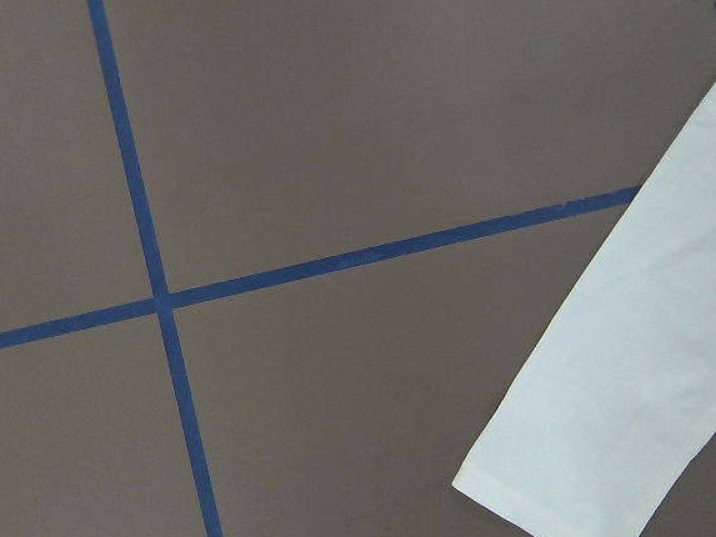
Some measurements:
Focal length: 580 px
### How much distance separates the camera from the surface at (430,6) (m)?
0.376m

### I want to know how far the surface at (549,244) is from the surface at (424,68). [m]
0.138m

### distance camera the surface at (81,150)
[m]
0.364m

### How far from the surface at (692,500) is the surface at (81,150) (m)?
0.448m

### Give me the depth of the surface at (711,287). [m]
0.377m

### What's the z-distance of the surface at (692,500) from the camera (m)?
0.373m

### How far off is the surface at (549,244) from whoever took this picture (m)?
0.376m

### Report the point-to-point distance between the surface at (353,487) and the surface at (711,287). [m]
0.262m

